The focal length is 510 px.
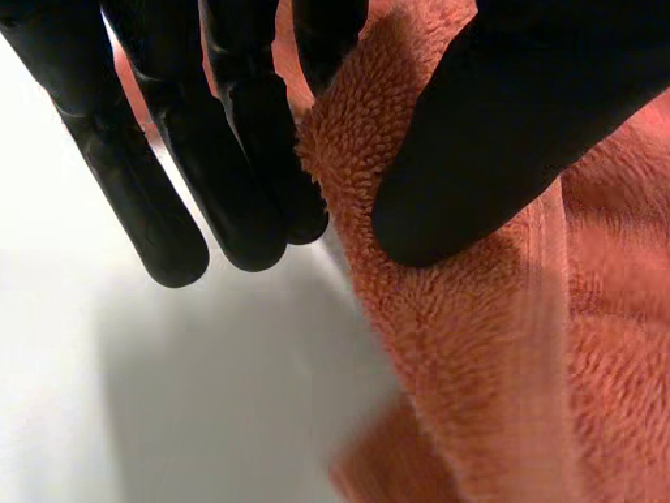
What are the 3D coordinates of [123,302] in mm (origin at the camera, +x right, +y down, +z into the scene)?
(-94, 23, 222)

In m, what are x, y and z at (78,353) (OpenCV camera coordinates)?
(-0.104, 0.042, 0.201)

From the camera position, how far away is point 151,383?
0.189 meters

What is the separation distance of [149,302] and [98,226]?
0.242 feet

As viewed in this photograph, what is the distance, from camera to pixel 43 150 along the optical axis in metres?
0.339

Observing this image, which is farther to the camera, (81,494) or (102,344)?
(102,344)

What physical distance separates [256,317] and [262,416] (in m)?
0.046

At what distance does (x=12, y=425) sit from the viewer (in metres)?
0.178

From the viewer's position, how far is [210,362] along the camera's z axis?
0.195 meters

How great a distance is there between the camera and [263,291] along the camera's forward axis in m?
0.222

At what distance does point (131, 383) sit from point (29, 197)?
16.9cm

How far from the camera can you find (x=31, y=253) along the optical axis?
0.253 m

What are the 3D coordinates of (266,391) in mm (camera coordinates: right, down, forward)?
(-25, 52, 186)

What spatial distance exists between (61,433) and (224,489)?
6.5 centimetres

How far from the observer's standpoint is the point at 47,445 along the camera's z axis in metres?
0.172

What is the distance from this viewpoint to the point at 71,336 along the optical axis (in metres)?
0.209

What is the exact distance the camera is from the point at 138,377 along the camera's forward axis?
19.1cm

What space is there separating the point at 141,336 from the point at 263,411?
0.211 ft

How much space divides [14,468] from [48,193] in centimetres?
17.9
